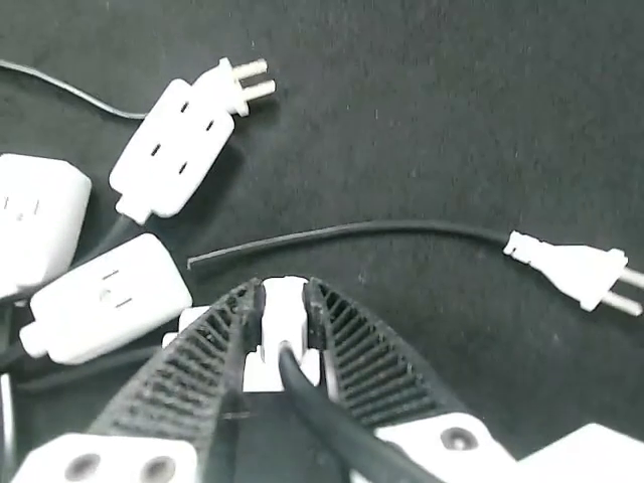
Prompt: How far from the camera would you say pixel (x=39, y=136) is? I need it in mm. Just the number.
Response: 204

Prompt: How far from the camera would you say pixel (x=494, y=297) is? I need it in mm. Just the number.
Response: 180

Prompt: How far from the camera would you say pixel (x=559, y=354) is? I need it in mm. Just the number.
Response: 173

Prompt: How far from the camera would you say pixel (x=439, y=179) is? I need it in mm. Just the number.
Response: 197

